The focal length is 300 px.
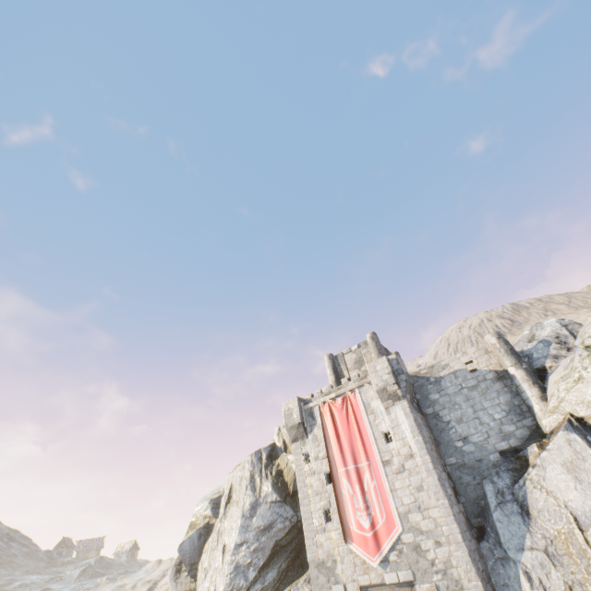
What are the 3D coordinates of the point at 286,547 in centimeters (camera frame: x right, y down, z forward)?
(-59, 1704, 2002)

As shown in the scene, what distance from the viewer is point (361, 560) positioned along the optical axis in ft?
52.1

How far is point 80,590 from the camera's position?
5422 centimetres

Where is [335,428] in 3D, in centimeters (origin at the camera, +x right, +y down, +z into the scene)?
(269, 893, 1977)

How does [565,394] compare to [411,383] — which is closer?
[565,394]

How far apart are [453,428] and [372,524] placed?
24.6 ft

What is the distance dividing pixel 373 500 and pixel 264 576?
30.9 feet

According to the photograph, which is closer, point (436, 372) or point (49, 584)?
point (436, 372)

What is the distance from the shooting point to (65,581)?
202 ft

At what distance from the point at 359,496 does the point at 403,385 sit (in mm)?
6864

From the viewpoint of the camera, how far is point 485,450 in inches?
677

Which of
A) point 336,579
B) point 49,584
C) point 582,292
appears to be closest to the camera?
point 336,579

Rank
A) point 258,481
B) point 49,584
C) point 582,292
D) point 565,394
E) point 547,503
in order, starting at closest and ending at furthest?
point 547,503
point 565,394
point 258,481
point 49,584
point 582,292

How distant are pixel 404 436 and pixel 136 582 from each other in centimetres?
6471

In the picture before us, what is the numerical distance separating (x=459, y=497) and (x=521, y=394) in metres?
6.87

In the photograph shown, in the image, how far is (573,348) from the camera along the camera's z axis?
15766mm

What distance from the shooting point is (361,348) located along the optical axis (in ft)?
90.4

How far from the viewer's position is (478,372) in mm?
19109

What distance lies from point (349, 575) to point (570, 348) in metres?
17.6

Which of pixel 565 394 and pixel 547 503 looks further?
pixel 565 394

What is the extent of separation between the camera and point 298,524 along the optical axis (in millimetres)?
20250

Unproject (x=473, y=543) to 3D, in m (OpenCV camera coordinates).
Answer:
(8.89, 12.40, 14.77)

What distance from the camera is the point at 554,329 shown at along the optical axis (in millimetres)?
18797
